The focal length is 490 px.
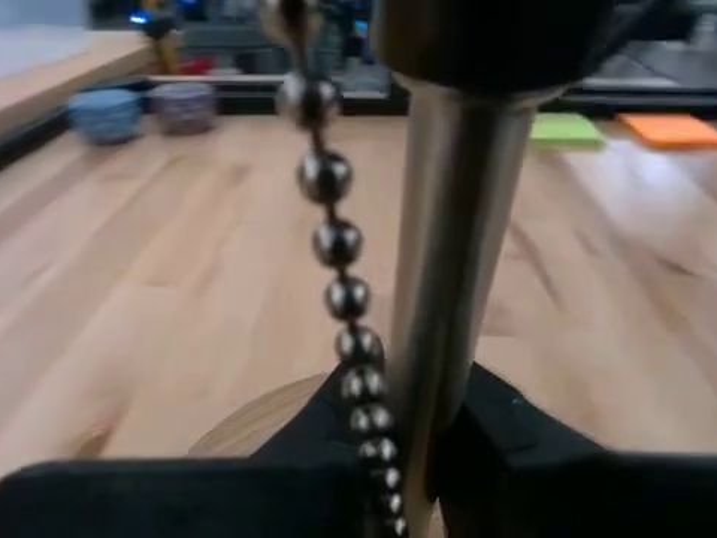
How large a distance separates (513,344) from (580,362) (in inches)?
1.16

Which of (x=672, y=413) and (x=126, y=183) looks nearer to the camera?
(x=672, y=413)

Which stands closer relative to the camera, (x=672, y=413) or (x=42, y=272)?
(x=672, y=413)

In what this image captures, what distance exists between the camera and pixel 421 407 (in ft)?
0.222

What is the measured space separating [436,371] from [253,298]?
0.194 meters

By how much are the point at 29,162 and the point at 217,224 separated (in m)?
0.181

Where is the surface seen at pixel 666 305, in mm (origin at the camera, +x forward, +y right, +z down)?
(242, 156, 19)

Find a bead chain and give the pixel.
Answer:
(332, 238)

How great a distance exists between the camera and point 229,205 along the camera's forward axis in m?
0.320

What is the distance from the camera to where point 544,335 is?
22.7 centimetres

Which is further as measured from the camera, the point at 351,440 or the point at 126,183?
the point at 126,183

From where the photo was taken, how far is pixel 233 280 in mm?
260

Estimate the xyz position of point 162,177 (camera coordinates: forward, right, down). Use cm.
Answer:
(34.8, -14.2, -6.6)

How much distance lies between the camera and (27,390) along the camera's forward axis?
197mm

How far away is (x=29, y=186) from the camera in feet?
1.105

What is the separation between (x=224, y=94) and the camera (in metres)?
0.447

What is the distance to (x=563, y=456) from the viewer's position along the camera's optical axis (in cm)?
5.5

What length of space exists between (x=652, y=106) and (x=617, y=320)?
12.70 inches
